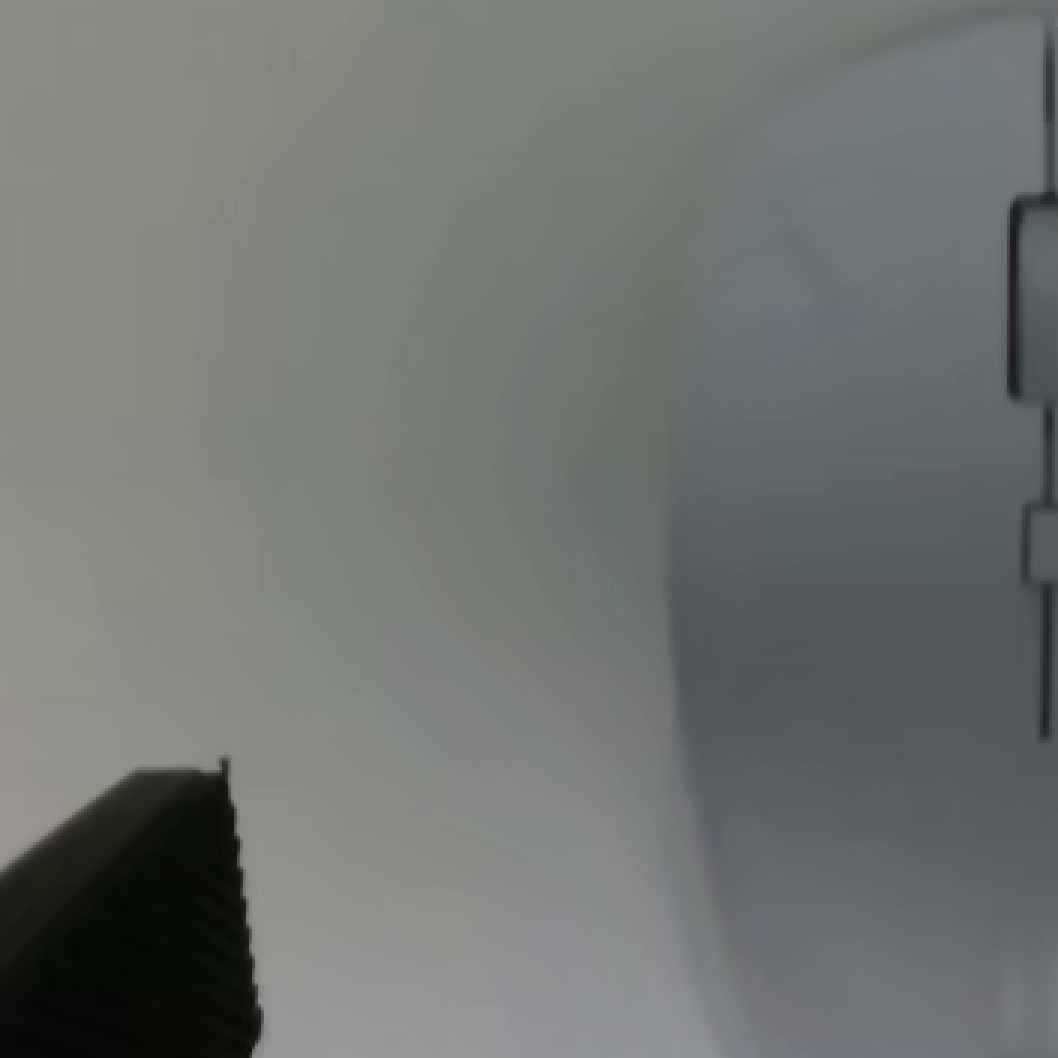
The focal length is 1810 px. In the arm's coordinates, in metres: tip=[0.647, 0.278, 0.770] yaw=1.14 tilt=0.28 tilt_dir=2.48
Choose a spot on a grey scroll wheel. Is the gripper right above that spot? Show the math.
Grey scroll wheel: pixel (1053, 301)
Where the gripper would land: (804, 700)
Gap right in the image ~ 0.020 m
Gap up in the image ~ 0.032 m
Image right, in the arm's axes = (cos(yaw), sin(yaw)) = (cos(1.14), sin(1.14)) = (0.418, 0.909)
Image up, in the arm's axes = (-sin(yaw), cos(yaw)) = (-0.909, 0.418)
Move = gap right * image right + gap up * image up = 0.020 * (0.418, 0.909) + 0.032 * (-0.909, 0.418) = (-0.021, 0.032) m
Goal = tip + move = (0.647, 0.278) + (-0.021, 0.032) = (0.626, 0.310) m
Distance to move = sqrt((-0.021)**2 + 0.032**2) = 0.038 m
Lined up (within 0.02 m)? 0.038 >= 0.02, so no
